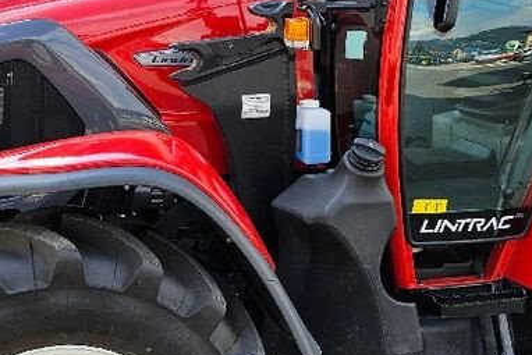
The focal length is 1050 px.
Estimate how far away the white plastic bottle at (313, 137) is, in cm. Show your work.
Endpoints: (313, 99), (313, 167)
Actual size ≈ 19.2 cm
Size in the image = 167 − 99 = 68 px
Distance = focal length × actual size / size in the image = 1050 × 19.2 / 68 = 296.5 cm
